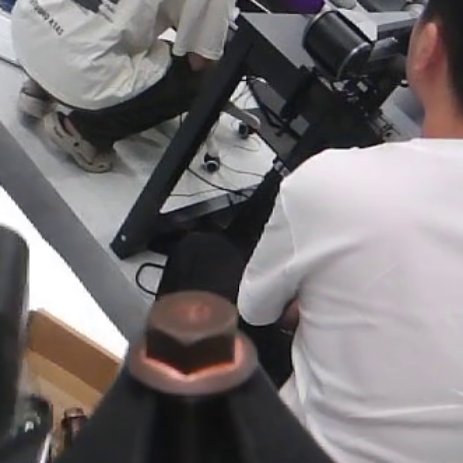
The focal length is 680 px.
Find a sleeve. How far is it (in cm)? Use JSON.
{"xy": [203, 27], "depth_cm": 175.3}
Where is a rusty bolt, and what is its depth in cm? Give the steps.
Pixel: (193, 325)
Opposite edges: (146, 333), (237, 333)
Apparent span = 237 - 146 = 91 px
Physical span ≈ 1.3 cm
Depth = focal length × physical span / apparent span = 680 × 1.3 / 91 = 9.7 cm
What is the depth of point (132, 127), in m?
1.956
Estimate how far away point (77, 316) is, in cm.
63.1
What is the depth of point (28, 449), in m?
0.261
